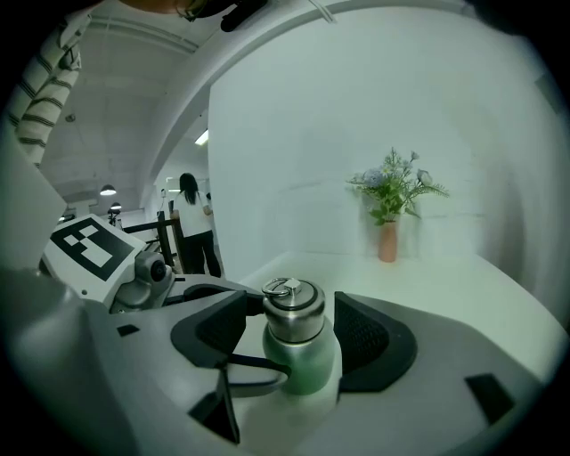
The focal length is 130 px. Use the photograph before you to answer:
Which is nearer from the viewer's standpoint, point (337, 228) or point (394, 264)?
point (394, 264)

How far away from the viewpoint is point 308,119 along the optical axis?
17.98 inches

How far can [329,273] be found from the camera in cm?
37.4

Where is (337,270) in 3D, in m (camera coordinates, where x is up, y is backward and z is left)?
(-0.132, -0.385, -0.157)

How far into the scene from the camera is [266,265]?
483 millimetres

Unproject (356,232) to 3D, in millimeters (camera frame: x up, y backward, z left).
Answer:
(-17, -450, -255)

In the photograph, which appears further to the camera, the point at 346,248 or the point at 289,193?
the point at 289,193

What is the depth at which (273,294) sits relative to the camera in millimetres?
90

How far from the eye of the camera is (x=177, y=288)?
0.099 meters

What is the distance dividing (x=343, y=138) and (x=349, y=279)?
46.9 centimetres

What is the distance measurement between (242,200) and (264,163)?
0.236 metres

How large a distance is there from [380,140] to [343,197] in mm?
241

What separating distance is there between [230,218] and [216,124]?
686 mm

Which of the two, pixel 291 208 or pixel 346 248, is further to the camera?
pixel 291 208

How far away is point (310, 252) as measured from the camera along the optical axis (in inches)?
21.90

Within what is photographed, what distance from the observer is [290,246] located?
23.71 inches

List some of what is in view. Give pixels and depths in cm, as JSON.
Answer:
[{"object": "steel lid", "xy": [292, 308], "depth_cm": 8.2}]

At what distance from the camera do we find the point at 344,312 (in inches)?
2.73
